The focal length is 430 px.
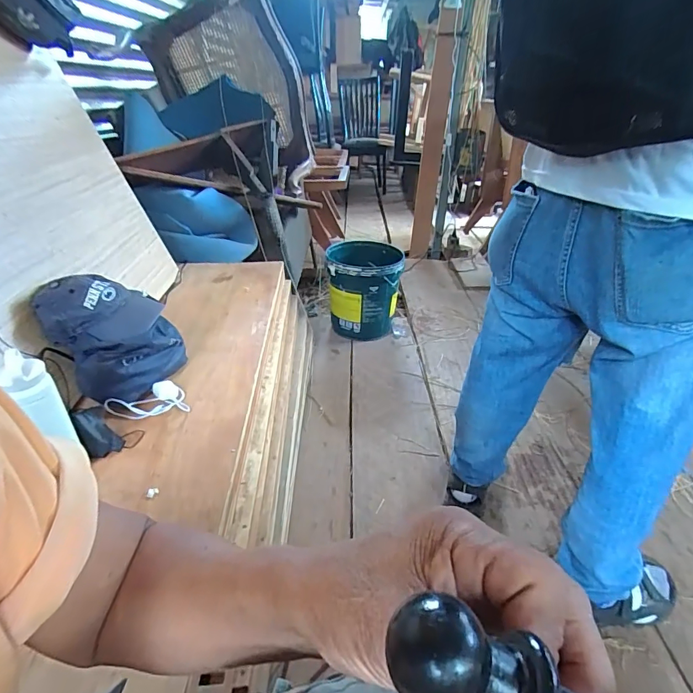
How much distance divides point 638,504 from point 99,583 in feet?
2.31

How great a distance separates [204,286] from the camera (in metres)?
1.37

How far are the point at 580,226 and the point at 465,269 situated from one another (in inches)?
70.99

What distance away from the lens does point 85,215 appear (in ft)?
3.51

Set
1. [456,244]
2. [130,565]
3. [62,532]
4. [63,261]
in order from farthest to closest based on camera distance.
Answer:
1. [456,244]
2. [63,261]
3. [130,565]
4. [62,532]

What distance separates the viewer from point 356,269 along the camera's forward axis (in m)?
1.54

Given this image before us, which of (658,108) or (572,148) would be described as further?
(572,148)

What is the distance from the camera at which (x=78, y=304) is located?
839 millimetres

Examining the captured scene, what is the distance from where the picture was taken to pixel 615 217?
0.56 metres

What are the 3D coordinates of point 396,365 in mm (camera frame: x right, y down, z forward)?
(186, 68, 1594)

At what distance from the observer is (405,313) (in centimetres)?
205.4

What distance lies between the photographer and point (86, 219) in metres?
1.07

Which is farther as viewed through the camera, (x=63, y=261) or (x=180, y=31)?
(x=180, y=31)

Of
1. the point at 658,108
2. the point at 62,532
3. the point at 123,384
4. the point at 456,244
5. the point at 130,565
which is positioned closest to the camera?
the point at 62,532

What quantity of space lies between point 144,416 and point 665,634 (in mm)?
1075

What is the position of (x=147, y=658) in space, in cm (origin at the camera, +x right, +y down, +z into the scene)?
(-12.6, 19.7, 28.5)

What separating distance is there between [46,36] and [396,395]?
1306 millimetres

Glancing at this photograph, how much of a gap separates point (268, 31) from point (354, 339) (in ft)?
3.81

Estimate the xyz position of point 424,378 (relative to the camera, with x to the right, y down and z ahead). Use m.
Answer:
(0.277, 0.110, 1.523)

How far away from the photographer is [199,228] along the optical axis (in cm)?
153.3

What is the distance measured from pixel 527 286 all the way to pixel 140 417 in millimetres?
755

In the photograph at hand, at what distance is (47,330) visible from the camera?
83.5 centimetres
